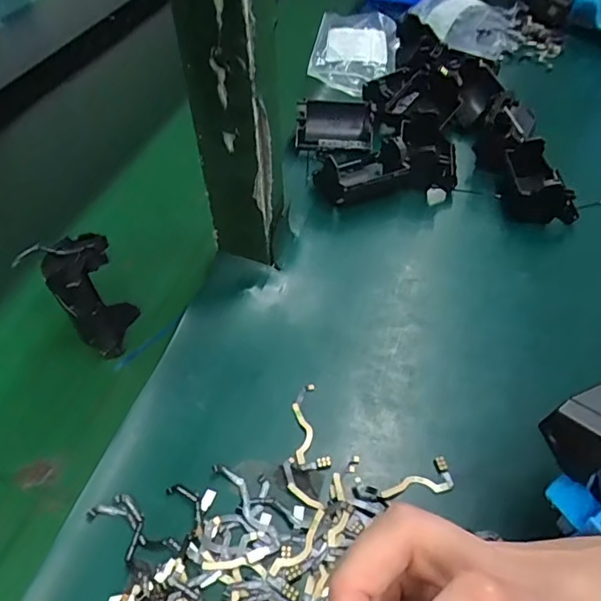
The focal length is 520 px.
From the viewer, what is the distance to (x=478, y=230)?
42.1cm

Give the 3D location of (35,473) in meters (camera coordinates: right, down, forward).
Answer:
(-0.147, 0.095, 0.285)

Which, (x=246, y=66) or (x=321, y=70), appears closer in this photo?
(x=246, y=66)

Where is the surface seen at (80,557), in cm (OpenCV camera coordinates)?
(-10.6, 12.3, 24.8)

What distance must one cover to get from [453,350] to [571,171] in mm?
595

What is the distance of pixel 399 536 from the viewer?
170mm

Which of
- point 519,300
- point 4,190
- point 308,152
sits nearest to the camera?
point 519,300

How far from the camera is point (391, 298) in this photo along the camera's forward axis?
1.209ft

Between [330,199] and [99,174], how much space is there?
0.292 meters

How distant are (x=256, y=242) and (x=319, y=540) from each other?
19.4 centimetres

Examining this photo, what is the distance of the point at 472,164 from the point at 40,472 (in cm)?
41.0

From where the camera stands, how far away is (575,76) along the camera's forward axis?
25.29 inches

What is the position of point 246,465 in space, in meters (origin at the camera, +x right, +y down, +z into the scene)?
(-0.030, 0.090, 0.282)

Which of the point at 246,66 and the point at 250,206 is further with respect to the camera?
the point at 250,206

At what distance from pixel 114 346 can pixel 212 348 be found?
62 mm

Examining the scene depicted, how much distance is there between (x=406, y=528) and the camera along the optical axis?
0.172m

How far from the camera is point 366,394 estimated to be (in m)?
0.314

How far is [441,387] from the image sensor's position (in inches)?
12.59

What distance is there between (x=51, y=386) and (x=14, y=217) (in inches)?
15.54

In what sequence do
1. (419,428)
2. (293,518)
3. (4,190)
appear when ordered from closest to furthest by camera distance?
(293,518)
(419,428)
(4,190)

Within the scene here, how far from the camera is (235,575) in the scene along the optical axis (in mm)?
244

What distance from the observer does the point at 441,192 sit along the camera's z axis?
0.452 meters

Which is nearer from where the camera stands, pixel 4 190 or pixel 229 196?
pixel 229 196
